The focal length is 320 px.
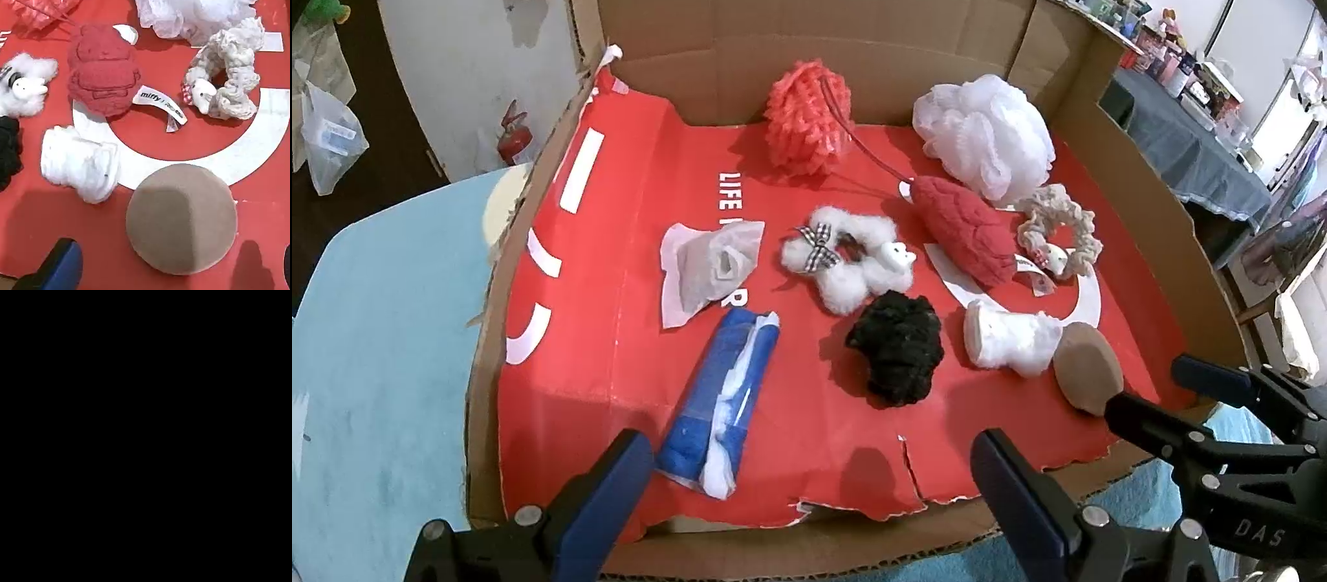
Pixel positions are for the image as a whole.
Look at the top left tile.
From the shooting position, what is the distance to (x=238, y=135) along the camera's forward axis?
17.4 cm

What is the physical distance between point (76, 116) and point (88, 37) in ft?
0.160

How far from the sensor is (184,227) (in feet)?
0.473

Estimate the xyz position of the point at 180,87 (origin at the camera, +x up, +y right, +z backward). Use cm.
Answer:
(3.6, 2.2, -19.8)

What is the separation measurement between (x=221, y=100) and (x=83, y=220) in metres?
0.094

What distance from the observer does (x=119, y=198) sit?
0.550ft

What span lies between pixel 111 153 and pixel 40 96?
74 mm

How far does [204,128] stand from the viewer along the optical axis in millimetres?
180

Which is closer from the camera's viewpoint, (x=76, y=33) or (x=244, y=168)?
(x=244, y=168)

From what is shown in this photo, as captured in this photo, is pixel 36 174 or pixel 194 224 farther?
pixel 36 174

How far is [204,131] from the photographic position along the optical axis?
0.179 m

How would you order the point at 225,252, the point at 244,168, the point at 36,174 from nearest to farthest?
1. the point at 225,252
2. the point at 244,168
3. the point at 36,174

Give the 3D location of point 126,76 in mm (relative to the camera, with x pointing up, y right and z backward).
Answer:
(38, -10, -178)

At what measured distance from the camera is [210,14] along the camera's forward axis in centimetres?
18.2

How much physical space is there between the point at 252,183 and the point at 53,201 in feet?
0.351

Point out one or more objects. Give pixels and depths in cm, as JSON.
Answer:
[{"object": "brown round puff", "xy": [181, 217], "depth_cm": 14.6}, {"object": "cream scrunchie", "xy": [231, 76], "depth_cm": 15.8}]

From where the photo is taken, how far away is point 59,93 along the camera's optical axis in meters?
0.212

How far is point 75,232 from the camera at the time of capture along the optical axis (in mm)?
161
